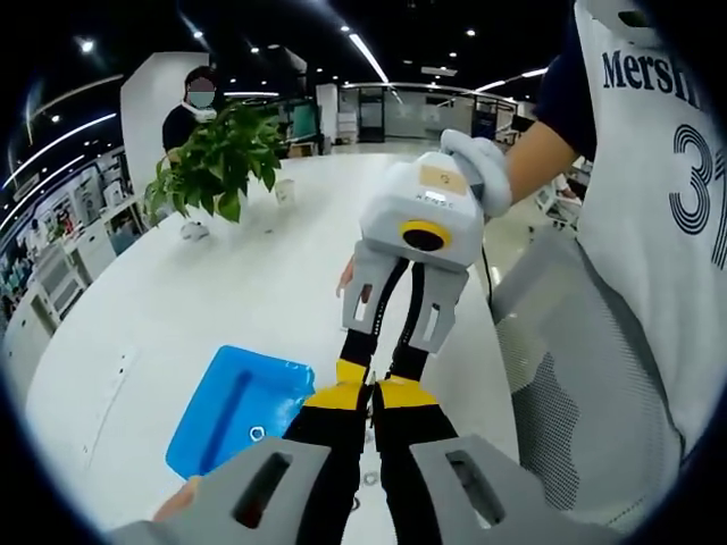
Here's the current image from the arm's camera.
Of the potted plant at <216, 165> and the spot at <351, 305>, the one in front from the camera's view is the spot at <351, 305>.
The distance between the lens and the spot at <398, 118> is 543.4 cm.
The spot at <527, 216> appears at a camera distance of 274.7 cm.
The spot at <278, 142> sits 52.4 cm from the camera.
